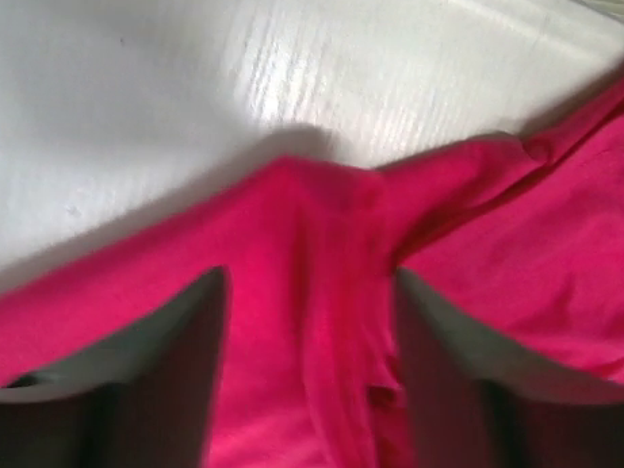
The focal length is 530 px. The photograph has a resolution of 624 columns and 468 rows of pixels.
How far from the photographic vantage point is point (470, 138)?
0.220 metres

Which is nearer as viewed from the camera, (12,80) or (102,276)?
(12,80)

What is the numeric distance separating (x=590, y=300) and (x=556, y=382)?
9.02 inches

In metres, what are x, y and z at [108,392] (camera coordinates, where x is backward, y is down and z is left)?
(-0.069, 0.021, 0.026)

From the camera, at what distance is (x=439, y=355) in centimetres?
9.6

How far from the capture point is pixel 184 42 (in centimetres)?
17.0

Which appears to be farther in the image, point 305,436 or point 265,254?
point 305,436

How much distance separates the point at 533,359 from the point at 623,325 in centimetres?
22.9

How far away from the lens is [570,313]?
0.893ft

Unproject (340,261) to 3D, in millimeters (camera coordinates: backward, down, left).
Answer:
(-211, 11, -11)

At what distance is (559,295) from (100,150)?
0.225 m

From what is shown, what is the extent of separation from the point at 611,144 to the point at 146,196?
0.190 m

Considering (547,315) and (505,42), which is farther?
(547,315)

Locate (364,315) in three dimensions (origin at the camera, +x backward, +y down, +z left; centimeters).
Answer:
(-22.5, 3.4, -2.1)

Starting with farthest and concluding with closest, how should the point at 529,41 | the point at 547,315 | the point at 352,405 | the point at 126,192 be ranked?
the point at 547,315 → the point at 352,405 → the point at 529,41 → the point at 126,192

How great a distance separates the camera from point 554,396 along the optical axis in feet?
0.206

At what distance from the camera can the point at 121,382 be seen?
74 millimetres

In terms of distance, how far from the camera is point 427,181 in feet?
0.714

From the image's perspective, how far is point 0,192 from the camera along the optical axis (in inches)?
6.76

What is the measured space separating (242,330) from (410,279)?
0.105 meters

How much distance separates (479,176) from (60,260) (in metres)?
0.165

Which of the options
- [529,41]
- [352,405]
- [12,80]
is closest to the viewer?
[12,80]

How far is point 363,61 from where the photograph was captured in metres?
0.191
